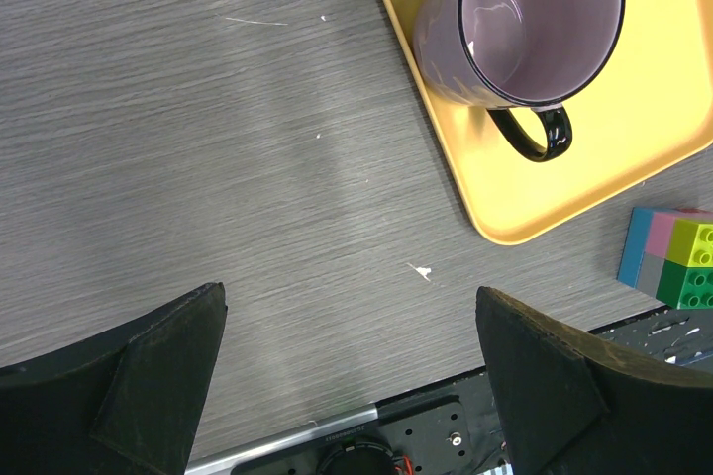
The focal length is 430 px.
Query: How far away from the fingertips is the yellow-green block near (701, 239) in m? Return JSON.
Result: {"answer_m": 0.282}
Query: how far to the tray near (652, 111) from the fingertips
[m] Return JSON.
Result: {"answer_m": 0.308}
